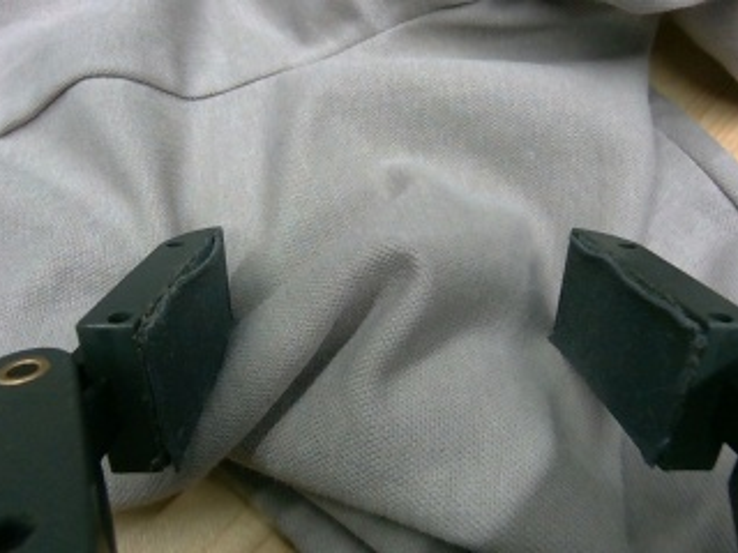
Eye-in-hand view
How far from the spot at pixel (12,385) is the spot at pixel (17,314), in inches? My estimate is 2.8 in.
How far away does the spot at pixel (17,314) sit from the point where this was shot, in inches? Around 4.9 in.
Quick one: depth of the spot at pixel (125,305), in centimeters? Its depth is about 7.4 cm.
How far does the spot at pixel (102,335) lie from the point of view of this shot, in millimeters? Roughly 69 mm.
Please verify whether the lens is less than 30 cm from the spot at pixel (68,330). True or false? true
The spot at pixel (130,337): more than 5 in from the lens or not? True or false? false
